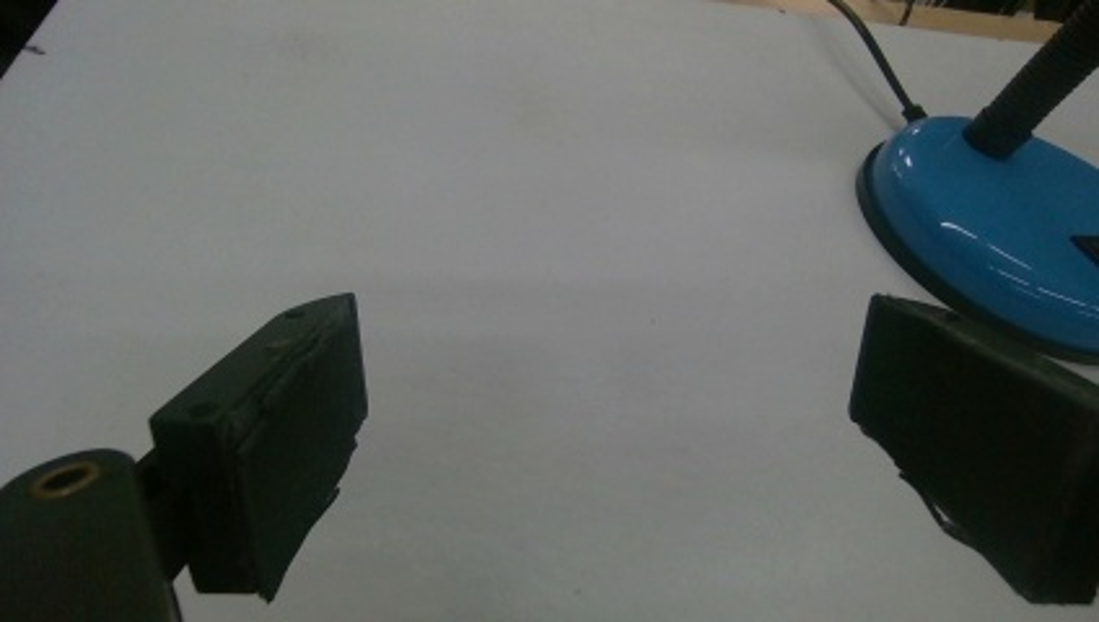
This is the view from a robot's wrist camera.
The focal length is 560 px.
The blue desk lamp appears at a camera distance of 23.3 cm.
